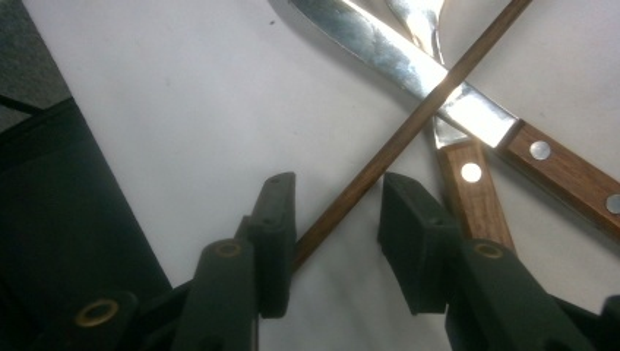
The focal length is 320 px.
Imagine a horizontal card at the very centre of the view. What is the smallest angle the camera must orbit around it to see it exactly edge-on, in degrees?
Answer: 82
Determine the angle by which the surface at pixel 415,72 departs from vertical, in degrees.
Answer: 76
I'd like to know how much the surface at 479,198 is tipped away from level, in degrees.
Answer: 2
